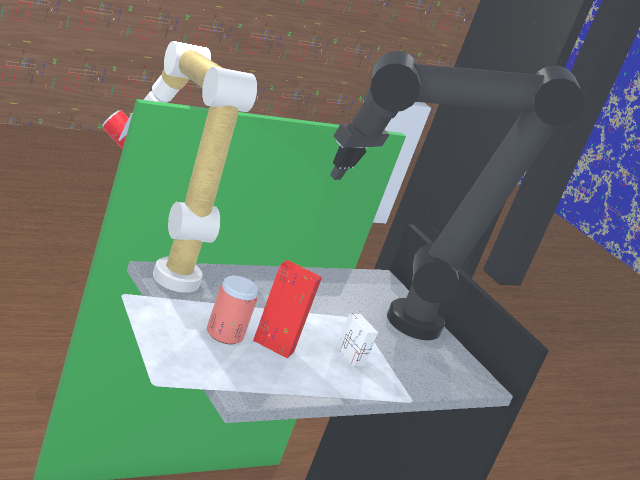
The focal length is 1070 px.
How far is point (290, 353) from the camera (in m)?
2.23
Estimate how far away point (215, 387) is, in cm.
204.8
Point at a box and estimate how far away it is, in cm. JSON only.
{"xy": [287, 308], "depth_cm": 219.5}
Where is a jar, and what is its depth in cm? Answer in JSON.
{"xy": [232, 310], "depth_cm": 216.2}
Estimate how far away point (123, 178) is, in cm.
243.5
